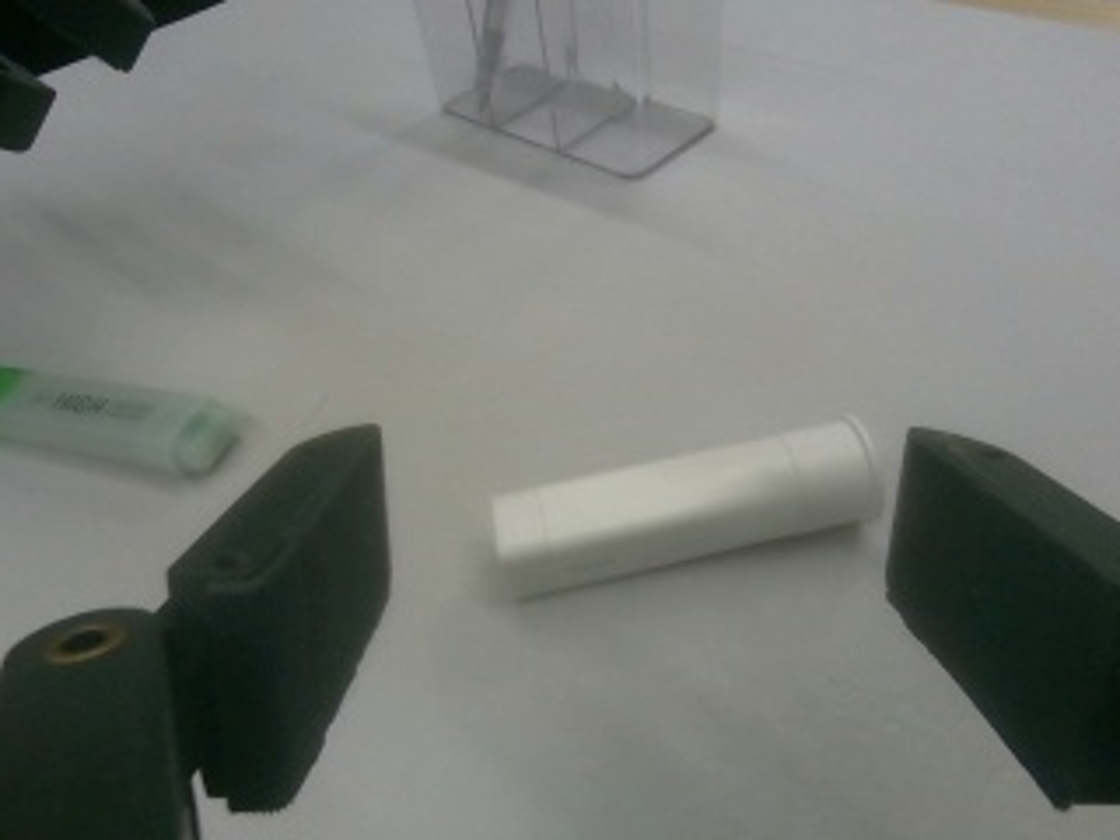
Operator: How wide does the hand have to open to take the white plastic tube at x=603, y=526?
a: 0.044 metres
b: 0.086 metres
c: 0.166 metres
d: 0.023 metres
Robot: d
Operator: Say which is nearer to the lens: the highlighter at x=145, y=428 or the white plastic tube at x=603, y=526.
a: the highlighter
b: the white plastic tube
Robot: b
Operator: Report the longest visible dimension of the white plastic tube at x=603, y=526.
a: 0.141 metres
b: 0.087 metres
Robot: b
